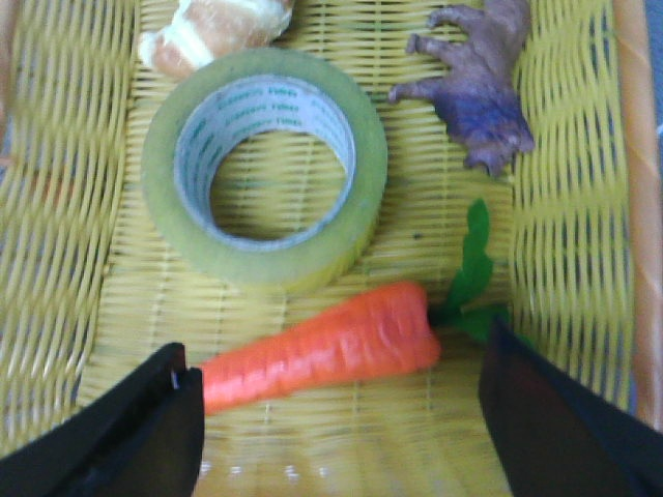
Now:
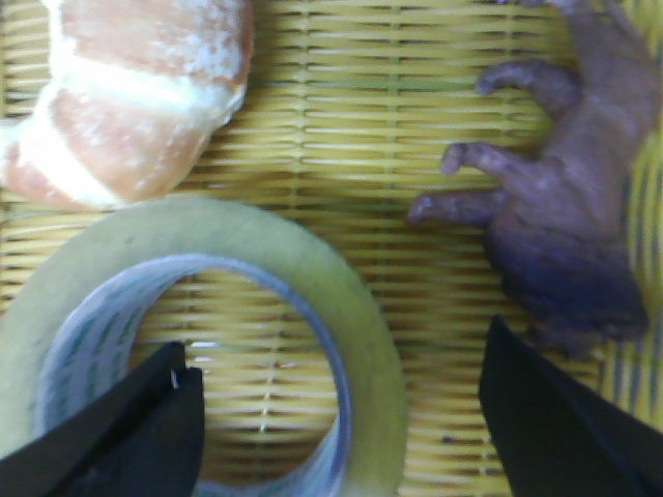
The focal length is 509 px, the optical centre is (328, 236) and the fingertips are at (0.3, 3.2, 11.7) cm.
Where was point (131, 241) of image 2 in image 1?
[232, 69]
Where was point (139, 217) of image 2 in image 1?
[237, 58]
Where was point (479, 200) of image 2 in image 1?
[430, 81]
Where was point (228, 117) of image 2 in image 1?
[281, 31]
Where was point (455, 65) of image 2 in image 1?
[414, 15]
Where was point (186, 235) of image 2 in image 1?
[263, 65]
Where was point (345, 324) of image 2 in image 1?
[351, 106]
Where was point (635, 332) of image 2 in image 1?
[526, 147]
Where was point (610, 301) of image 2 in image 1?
[507, 120]
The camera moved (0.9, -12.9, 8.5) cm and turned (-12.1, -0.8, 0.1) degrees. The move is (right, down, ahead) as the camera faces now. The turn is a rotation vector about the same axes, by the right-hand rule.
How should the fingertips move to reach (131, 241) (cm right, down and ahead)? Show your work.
Same point in image 1: (232, 69)
Lens distortion: small
With the camera's turn undone = (232, 69) rotated by (12.1, 0.8, -0.1) degrees = (230, -60)
Disparity in y = -60 − 241 = -301 px
Pixels from centre = -60 − 236 = -296 px
Depth = (focal length × move down − pixels from centre × move ahead) / disparity = (509 × (-12.9) − (-296) × 8.5) / (-301) = (-6566.1 − (-2516)) / (-301) = -4050.1 / (-301) = 13.5 cm
Right of the camera = (x − centre x) × depth / focal length = (131 − 328) × 13.5 / 509 = -5.2 cm
Down from the camera = (y − centre y) × depth / focal length = (241 − 236) × 13.5 / 509 = 0.1 cm
From the fingertips = (right, down, depth) − fingertips = (-5.2, 0.1, 13.5) − (0.3, 3.2, 11.7) = (-5.5, -3.1, 1.8) cm
Between the fingers? no
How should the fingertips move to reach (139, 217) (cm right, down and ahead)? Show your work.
Same point in image 1: (237, 58)
Lens distortion: small
With the camera's turn undone = (237, 58) rotated by (12.1, 0.8, -0.1) degrees = (235, -74)
Disparity in y = -74 − 217 = -291 px
Pixels from centre = -74 − 236 = -310 px
Depth = (focal length × move down − pixels from centre × move ahead) / disparity = (509 × (-12.9) − (-310) × 8.5) / (-291) = (-6566.1 − (-2635)) / (-291) = -3931.1 / (-291) = 13.5 cm
Right of the camera = (x − centre x) × depth / focal length = (139 − 328) × 13.5 / 509 = -5.0 cm
Down from the camera = (y − centre y) × depth / focal length = (217 − 236) × 13.5 / 509 = -0.5 cm
From the fingertips = (right, down, depth) − fingertips = (-5.0, -0.5, 13.5) − (0.3, 3.2, 11.7) = (-5.3, -3.7, 1.8) cm
Between the fingers? no
